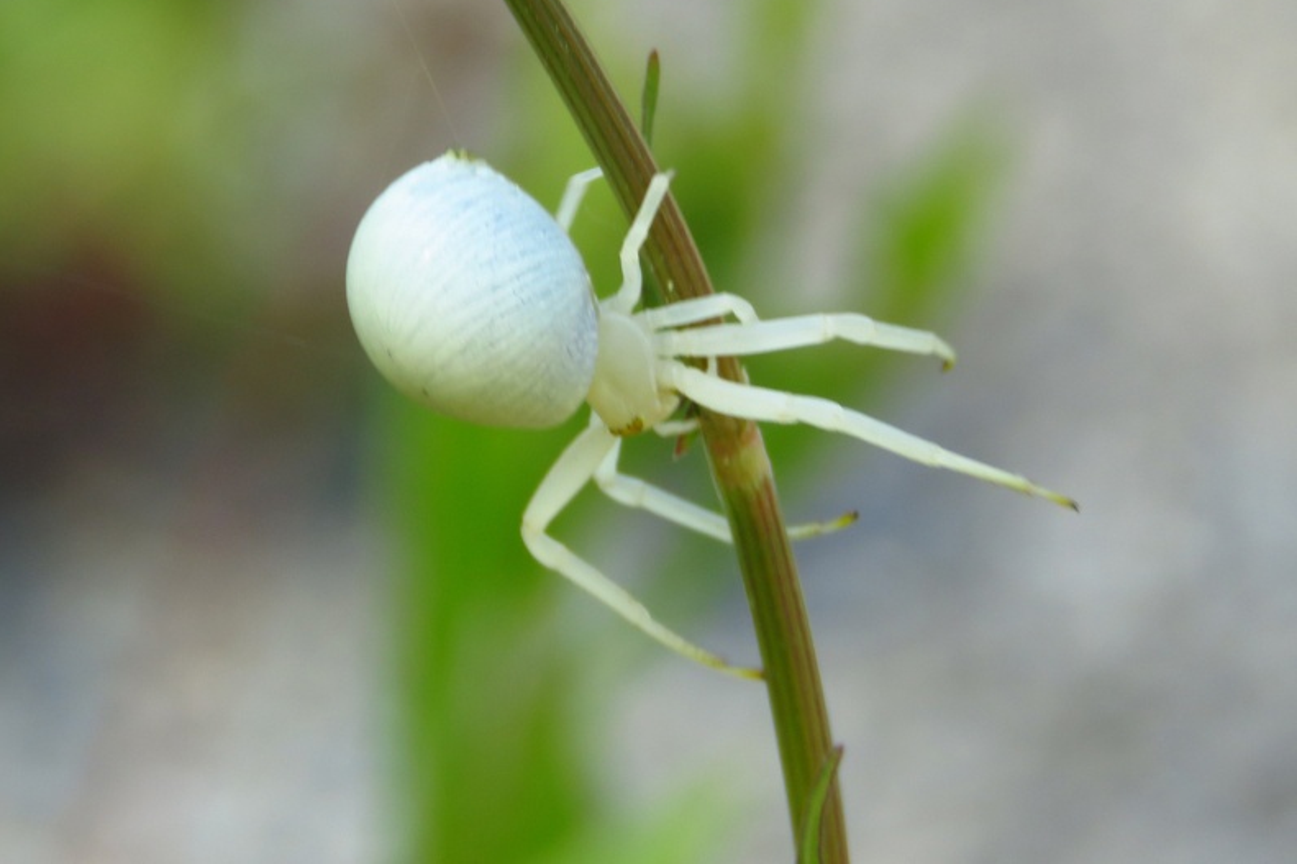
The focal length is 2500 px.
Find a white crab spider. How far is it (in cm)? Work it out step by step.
Position in the image: (563, 350)
Edge pixels: (351, 251), (1069, 502)
Span in pixels = sqrt((1069 - 351)^2 + (502 - 251)^2) = 761 px
Actual span: about 1.9 cm
Distance from the camera = focal length * actual span / span in pixels = 2500 * 1.9 / 761 = 6.2 cm
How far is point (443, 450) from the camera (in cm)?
9.3
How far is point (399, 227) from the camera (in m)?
0.062
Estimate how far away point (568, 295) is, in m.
0.063
